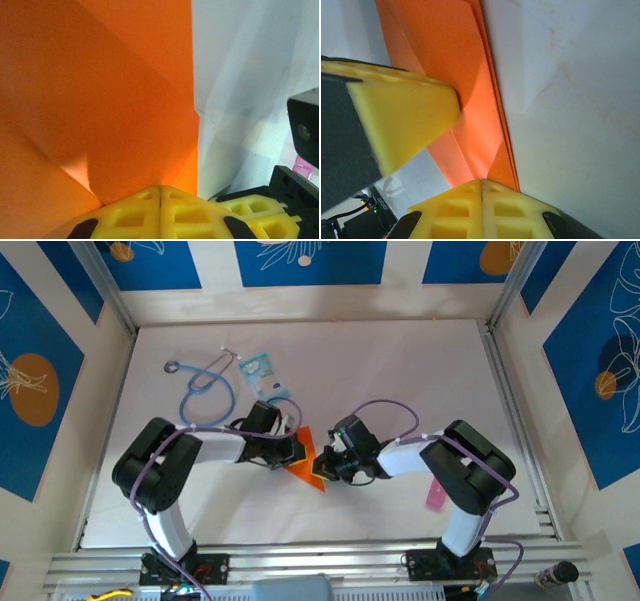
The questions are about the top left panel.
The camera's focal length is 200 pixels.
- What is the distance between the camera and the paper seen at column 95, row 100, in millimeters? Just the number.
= 59
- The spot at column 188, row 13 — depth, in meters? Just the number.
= 0.076
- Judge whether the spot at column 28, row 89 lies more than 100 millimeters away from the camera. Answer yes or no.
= no
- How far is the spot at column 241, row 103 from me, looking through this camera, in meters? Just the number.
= 0.134
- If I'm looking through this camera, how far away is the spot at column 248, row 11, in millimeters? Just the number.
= 111
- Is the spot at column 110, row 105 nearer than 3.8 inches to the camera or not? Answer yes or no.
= yes
